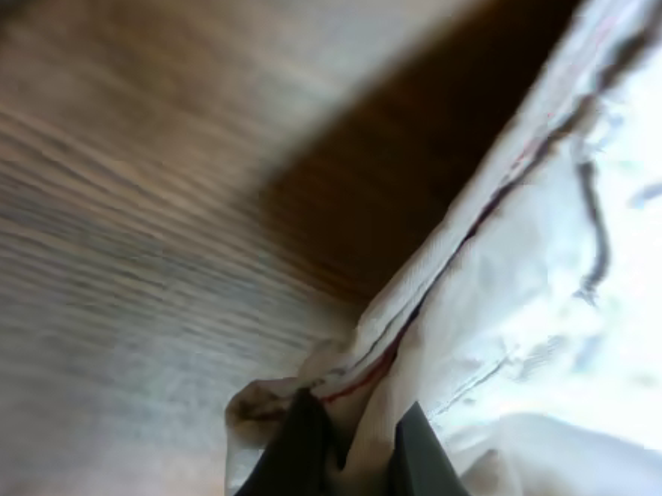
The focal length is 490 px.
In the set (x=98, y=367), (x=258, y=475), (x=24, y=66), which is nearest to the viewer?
(x=258, y=475)

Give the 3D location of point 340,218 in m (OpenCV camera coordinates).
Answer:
(0.003, -0.010, 0.162)

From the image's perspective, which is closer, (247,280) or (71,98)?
(71,98)

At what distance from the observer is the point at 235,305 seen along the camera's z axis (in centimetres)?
16.4

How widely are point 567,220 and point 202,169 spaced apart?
128mm

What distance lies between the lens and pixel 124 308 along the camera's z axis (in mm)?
156

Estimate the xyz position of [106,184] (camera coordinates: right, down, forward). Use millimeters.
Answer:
(-65, -19, 144)

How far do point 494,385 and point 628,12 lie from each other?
140mm

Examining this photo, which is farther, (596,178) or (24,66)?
(596,178)

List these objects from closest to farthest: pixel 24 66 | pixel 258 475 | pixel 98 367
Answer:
pixel 258 475 < pixel 24 66 < pixel 98 367

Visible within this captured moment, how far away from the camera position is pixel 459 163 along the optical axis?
0.166 meters

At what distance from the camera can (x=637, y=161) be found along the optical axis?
173mm

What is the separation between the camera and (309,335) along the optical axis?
173 mm

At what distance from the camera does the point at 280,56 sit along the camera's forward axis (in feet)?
0.472

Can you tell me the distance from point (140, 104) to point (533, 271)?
140 mm

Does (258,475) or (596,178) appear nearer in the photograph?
(258,475)

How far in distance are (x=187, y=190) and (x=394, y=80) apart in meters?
0.073

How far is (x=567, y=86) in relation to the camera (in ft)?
0.529

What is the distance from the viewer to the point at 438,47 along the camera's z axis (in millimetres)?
153

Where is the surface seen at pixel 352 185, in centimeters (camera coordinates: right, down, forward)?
(0.7, -2.0, 16.0)

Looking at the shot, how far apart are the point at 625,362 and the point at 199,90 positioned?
7.63 inches

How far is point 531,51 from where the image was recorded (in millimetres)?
159

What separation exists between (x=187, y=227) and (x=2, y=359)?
0.068m
